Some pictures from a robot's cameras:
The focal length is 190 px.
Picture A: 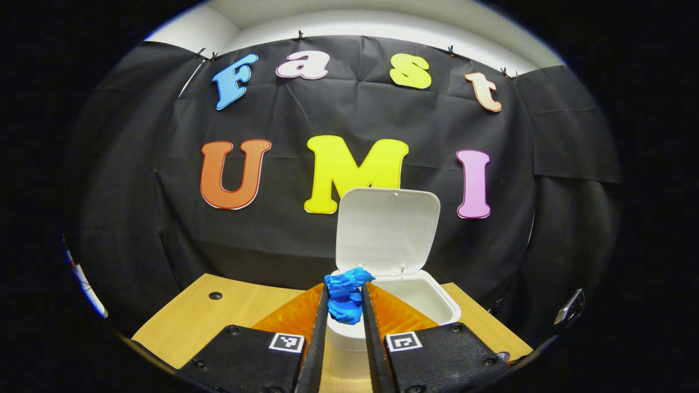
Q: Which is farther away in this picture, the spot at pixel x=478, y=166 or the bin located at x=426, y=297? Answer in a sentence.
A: Seen from the camera, of the spot at pixel x=478, y=166 and the bin located at x=426, y=297 the further one is the spot at pixel x=478, y=166.
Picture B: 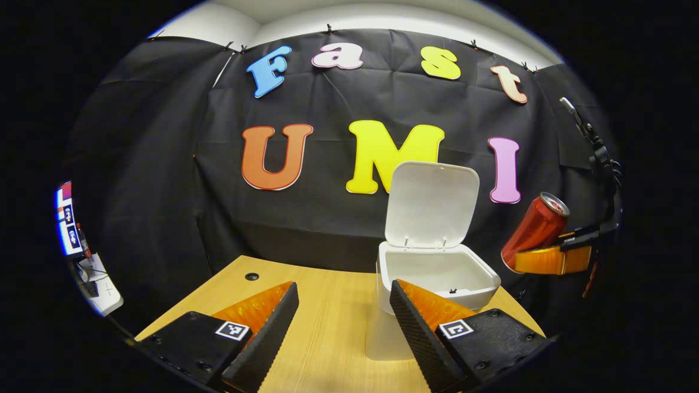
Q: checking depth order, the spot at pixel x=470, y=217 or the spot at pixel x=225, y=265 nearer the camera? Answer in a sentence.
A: Of the spot at pixel x=470, y=217 and the spot at pixel x=225, y=265, the camera is closer to the spot at pixel x=470, y=217.
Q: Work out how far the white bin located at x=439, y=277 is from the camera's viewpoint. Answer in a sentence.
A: The distance from the camera to the white bin located at x=439, y=277 is 14.1 inches.
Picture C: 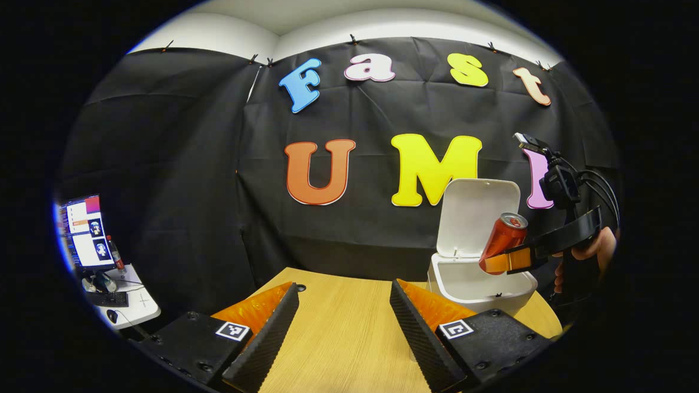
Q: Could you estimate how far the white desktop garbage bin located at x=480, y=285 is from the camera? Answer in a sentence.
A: Seen from the camera, the white desktop garbage bin located at x=480, y=285 lies at a depth of 12.7 inches.
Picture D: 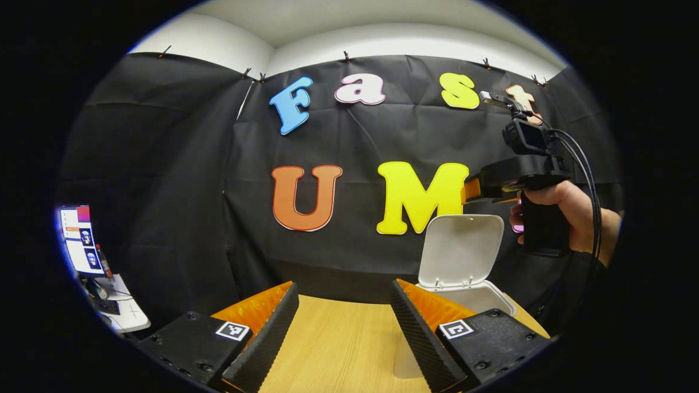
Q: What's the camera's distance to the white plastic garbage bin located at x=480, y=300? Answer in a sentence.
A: The distance between the camera and the white plastic garbage bin located at x=480, y=300 comes out to 11.6 inches.
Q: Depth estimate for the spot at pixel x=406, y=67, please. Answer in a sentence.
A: The distance between the lens and the spot at pixel x=406, y=67 is 25.0 inches.
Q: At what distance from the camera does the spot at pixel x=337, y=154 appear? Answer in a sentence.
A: From where the picture was taken, the spot at pixel x=337, y=154 is about 27.6 inches away.
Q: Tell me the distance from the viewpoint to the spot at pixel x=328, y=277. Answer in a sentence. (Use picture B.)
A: The range from the camera to the spot at pixel x=328, y=277 is 25.3 inches.
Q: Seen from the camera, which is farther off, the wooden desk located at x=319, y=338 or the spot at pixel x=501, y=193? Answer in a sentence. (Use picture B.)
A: Comparing the wooden desk located at x=319, y=338 with the spot at pixel x=501, y=193, the object at greater depth is the spot at pixel x=501, y=193.
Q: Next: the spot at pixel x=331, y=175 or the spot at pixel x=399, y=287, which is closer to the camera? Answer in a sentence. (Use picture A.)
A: When the spot at pixel x=331, y=175 and the spot at pixel x=399, y=287 are compared by distance to the camera, the closer is the spot at pixel x=399, y=287.
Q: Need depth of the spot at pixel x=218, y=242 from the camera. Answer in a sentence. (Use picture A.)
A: The distance between the lens and the spot at pixel x=218, y=242 is 22.4 inches.
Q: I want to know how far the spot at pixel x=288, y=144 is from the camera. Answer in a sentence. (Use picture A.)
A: The distance from the camera to the spot at pixel x=288, y=144 is 23.5 inches.
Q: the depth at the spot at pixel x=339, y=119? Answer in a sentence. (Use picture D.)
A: From where the picture was taken, the spot at pixel x=339, y=119 is about 27.3 inches away.
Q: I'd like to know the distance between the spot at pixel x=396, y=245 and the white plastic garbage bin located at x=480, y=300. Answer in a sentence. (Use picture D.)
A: The distance of the spot at pixel x=396, y=245 from the white plastic garbage bin located at x=480, y=300 is about 15.0 inches.
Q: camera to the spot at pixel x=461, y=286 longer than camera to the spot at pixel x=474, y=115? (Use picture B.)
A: No.
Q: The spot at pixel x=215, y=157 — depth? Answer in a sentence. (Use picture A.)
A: The distance from the camera to the spot at pixel x=215, y=157 is 21.6 inches.
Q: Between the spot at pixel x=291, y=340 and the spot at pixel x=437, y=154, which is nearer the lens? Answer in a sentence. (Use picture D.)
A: Between the spot at pixel x=437, y=154 and the spot at pixel x=291, y=340, the one that comes first in depth is the spot at pixel x=291, y=340.
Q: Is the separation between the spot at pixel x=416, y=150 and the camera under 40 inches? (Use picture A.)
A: Yes.
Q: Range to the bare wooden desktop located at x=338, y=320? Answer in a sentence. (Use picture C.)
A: The bare wooden desktop located at x=338, y=320 has a depth from the camera of 17.5 inches.
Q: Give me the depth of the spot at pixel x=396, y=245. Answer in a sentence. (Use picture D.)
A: The spot at pixel x=396, y=245 sits 25.3 inches from the camera.
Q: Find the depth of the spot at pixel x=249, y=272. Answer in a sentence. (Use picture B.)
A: The spot at pixel x=249, y=272 sits 23.1 inches from the camera.
